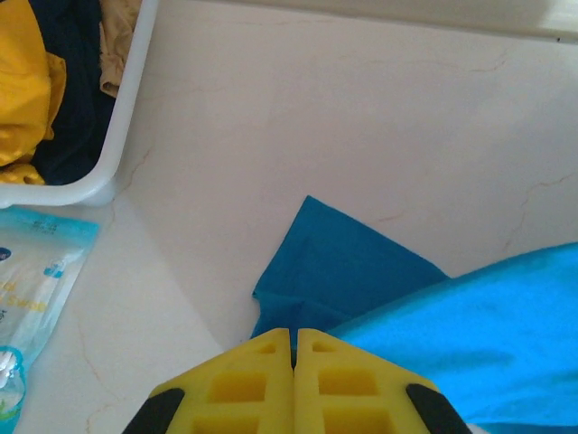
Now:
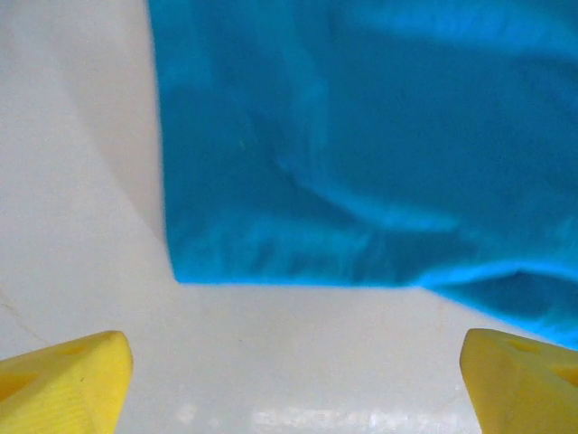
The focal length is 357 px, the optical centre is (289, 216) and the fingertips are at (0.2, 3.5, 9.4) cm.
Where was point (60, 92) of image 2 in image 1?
[147, 239]
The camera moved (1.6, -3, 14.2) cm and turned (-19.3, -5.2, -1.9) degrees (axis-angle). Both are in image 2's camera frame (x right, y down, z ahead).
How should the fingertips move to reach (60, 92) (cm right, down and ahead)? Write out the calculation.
In image 1: (147, 239)
Lens distortion: small
Without the rotation = (147, 239) rotated by (19.3, 5.2, 1.9) degrees = (180, 113)
Shift in x = 180 − 60 = 120 px
Pixels from centre = 180 − 289 = -109 px
Depth = (focal length × move right − pixels from centre × move ahead) / shift = (357 × 1.6 − (-109) × 14.2) / 120 = (571.2 − (-1547.8)) / 120 = 2119 / 120 = 17.7 cm
Right of the camera ≈ -11.6 cm
Down from the camera ≈ -6.2 cm
Offset = (right, down, depth) − fingertips = (-11.6, -6.2, 17.7) − (0.2, 3.5, 9.4) = (-11.8, -9.7, 8.3) cm
Between the fingers? no
